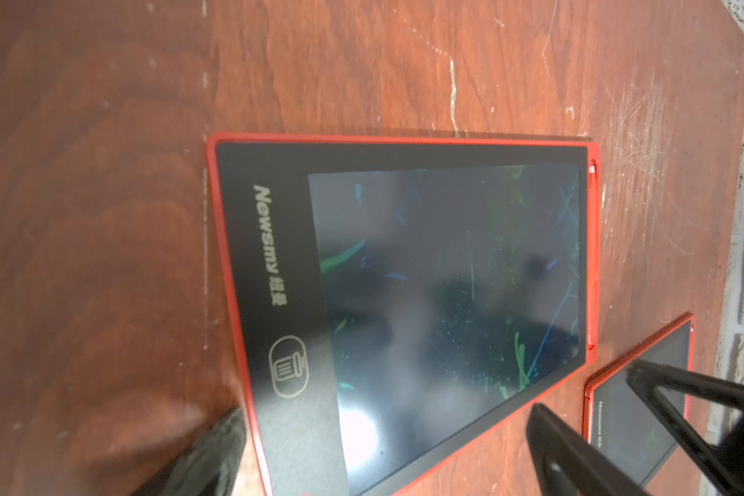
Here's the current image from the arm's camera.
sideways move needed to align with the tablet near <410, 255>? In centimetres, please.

right by 0.9

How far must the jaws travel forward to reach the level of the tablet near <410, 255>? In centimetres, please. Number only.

4.5

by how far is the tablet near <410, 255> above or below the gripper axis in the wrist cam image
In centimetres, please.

up by 3.2

